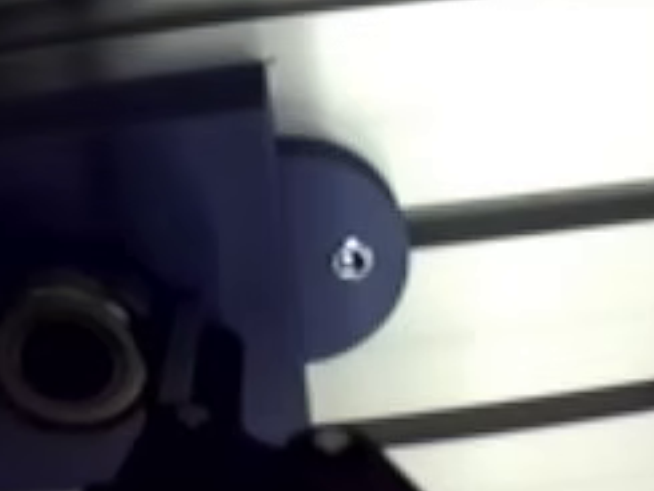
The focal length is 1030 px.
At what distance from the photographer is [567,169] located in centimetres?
19.8

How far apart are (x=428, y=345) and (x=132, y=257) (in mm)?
71

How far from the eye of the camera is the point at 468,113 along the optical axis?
0.19 m

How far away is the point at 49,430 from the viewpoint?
6.86 inches

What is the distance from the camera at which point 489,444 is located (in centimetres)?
22.9

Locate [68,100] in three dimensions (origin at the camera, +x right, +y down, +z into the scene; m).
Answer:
(-0.046, -0.026, 0.176)

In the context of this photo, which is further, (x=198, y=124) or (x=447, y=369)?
(x=447, y=369)

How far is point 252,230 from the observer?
17.3 centimetres

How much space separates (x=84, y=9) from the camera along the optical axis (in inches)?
7.18

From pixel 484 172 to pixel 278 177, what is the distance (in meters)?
0.05

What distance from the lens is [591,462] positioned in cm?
23.4

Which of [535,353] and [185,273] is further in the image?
[535,353]

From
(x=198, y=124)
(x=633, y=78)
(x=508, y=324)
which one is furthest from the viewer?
(x=508, y=324)

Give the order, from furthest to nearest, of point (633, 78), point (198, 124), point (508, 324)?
point (508, 324), point (633, 78), point (198, 124)

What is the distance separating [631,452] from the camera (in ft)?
0.77

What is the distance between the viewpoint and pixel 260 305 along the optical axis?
18.0 cm

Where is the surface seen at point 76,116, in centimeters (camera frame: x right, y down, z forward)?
(-4.2, -2.2, 16.9)

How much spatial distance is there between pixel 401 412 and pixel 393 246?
0.153 feet

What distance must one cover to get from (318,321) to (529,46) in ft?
0.22

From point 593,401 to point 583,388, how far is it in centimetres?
1.0

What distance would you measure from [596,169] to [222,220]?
0.251ft

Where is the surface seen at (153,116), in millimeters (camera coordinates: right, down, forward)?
(-28, -21, 165)
